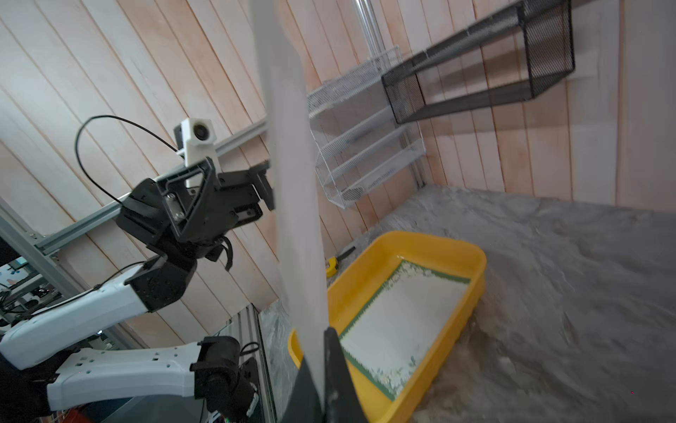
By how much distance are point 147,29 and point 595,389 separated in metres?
0.996

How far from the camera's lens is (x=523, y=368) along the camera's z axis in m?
0.319

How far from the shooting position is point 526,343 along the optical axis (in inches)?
13.40

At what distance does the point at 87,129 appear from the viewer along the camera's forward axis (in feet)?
1.806

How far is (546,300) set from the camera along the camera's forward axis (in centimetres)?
37.5

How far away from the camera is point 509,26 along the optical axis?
1.209 feet

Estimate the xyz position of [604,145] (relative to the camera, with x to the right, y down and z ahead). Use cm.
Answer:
(52.9, -11.0, 44.5)

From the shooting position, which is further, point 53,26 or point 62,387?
point 53,26

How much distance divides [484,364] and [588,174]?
43.7 cm

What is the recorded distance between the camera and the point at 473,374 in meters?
0.340

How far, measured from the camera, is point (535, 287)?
1.307ft

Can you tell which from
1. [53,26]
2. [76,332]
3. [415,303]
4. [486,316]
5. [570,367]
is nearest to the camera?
[570,367]

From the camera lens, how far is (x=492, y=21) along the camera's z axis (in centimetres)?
38.7

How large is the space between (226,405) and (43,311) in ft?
0.967

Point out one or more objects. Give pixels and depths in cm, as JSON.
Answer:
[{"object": "yellow storage box", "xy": [479, 263], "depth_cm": 42.1}]

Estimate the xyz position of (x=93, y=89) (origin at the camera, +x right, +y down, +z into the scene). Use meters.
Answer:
(-0.534, -0.256, 0.546)

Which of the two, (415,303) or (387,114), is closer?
(415,303)

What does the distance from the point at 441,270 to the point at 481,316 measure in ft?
0.395
